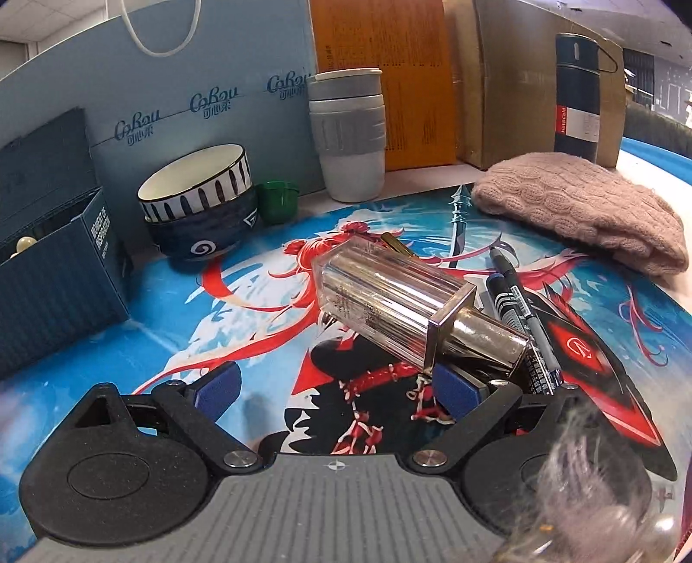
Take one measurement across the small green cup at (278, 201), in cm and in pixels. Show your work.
Actual size ≈ 4.5 cm
Opposite edges: (276, 180), (281, 224)
Size in pixels = √((281 − 276)² + (224 − 180)²) = 44 px
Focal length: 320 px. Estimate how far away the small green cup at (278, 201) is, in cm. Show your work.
Depth = focal length × actual size / size in pixels = 320 × 4.5 / 44 = 32.7 cm
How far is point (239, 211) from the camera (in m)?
0.27
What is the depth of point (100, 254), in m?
0.20
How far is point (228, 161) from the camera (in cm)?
26.9
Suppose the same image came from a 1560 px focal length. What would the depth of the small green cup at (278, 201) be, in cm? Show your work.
Depth = focal length × actual size / size in pixels = 1560 × 4.5 / 44 = 159.5 cm
